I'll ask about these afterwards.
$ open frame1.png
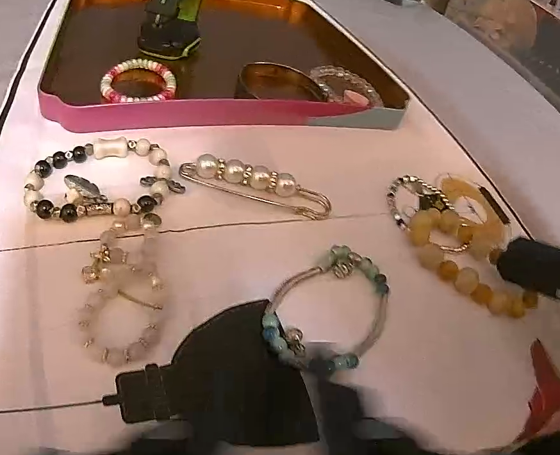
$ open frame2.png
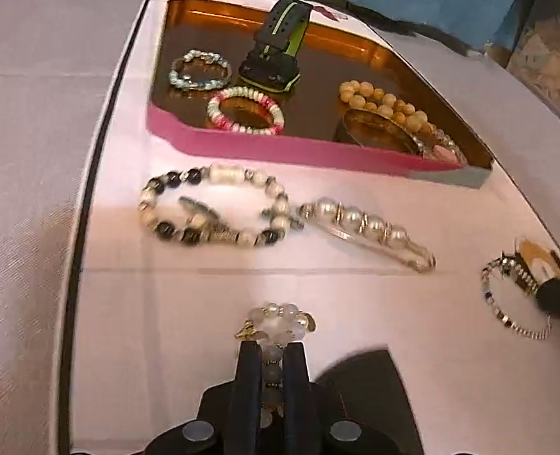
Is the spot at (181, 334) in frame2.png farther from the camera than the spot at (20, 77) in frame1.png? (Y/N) N
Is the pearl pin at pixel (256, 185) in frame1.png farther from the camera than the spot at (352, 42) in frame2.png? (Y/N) N
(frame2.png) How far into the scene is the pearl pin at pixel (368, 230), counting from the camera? 190 mm
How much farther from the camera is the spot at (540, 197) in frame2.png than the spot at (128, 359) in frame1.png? 185 mm
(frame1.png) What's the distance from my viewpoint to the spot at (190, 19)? 271 mm
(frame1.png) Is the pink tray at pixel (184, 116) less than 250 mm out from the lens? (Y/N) Y
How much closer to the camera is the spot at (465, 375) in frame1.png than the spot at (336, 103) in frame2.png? 143 mm
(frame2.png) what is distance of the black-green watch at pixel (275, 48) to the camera 247 mm
